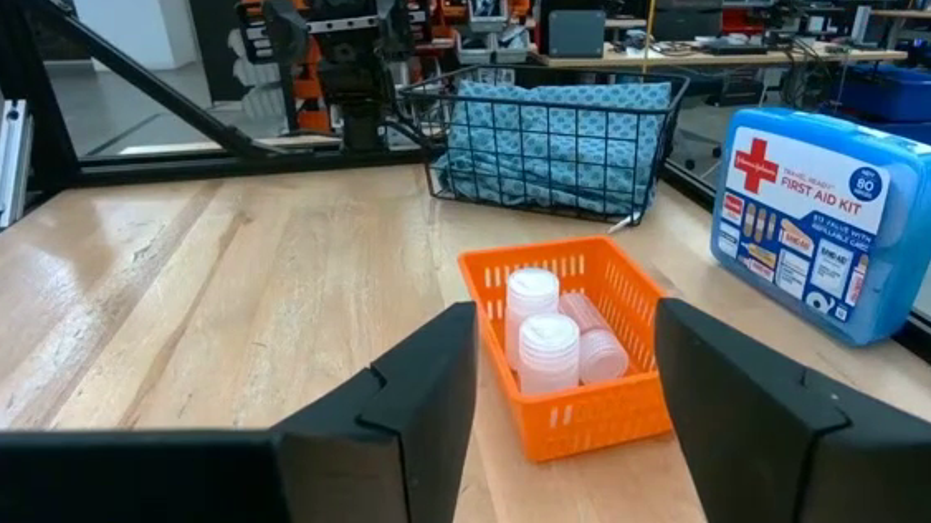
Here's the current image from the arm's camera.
Query: Locate the cloth and estimate the distance from the camera (inches).
Result: x=551, y=139, 21 inches
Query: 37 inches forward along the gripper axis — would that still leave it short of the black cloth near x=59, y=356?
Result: not in this picture
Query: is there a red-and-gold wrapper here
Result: no
